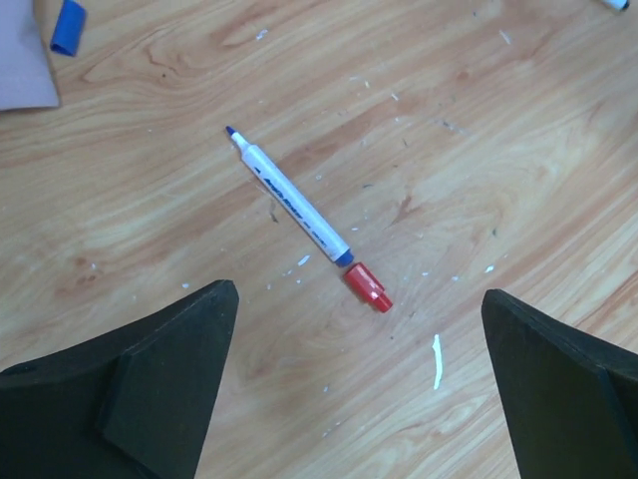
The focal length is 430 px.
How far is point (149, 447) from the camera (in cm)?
9.1
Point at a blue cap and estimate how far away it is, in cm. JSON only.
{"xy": [62, 37], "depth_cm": 24.8}
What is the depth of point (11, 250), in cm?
23.3
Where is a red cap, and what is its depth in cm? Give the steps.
Pixel: (359, 276)
Endpoints: (350, 268), (389, 307)
Apparent span = sqrt((389 - 350)**2 + (307 - 268)**2) = 55 px
Actual span ~ 3.4 cm
Depth = focal length * actual span / apparent span = 430 * 3.4 / 55 = 26.6 cm
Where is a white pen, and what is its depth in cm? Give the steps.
Pixel: (303, 212)
Endpoints: (226, 126), (349, 263)
Apparent span = sqrt((349 - 226)**2 + (263 - 126)**2) = 184 px
Actual span ~ 11.3 cm
Depth = focal length * actual span / apparent span = 430 * 11.3 / 184 = 26.4 cm
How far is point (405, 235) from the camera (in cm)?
28.3
